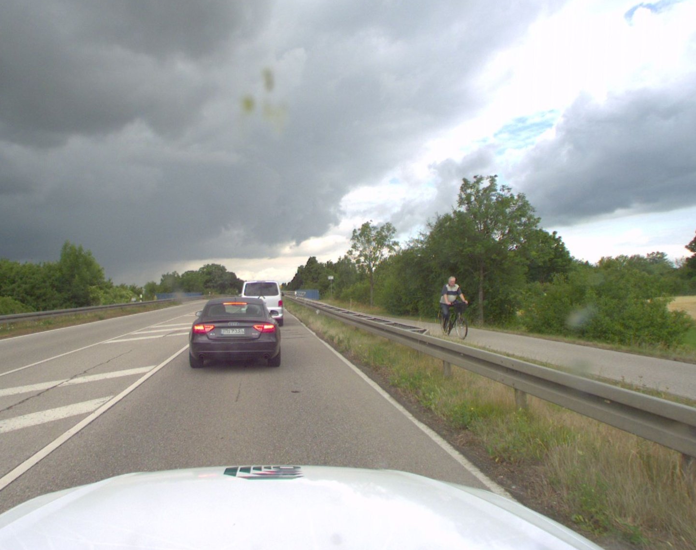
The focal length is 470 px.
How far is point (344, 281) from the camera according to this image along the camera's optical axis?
48.3 meters

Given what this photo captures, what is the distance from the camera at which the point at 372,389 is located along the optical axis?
289 inches

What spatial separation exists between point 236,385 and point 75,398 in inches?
97.9

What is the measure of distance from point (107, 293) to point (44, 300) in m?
10.9

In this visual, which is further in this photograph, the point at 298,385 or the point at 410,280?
the point at 410,280

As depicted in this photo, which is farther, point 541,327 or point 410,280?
point 410,280

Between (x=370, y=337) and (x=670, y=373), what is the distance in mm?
5807

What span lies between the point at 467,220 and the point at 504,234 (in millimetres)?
1418

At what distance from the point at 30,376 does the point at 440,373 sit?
23.5 feet

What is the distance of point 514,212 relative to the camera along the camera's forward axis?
19.1 m

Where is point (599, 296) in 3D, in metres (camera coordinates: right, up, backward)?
(6.88, -0.62, -14.98)

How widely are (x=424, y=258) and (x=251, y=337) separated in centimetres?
1763

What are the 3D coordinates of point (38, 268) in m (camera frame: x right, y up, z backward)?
(-20.56, 0.47, -27.92)

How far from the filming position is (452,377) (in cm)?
724

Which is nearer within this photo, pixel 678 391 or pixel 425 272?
pixel 678 391

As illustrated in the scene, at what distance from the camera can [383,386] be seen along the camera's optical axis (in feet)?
24.5

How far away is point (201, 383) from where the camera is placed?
749cm

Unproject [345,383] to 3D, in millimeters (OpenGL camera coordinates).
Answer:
(-96, -1750, -7779)

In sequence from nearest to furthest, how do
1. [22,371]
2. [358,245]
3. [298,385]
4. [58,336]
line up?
1. [298,385]
2. [22,371]
3. [58,336]
4. [358,245]

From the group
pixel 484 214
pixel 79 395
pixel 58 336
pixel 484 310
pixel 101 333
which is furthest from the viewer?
pixel 484 310

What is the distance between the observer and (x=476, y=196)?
64.8 ft

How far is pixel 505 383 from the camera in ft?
17.9

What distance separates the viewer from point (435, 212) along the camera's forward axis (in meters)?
22.0
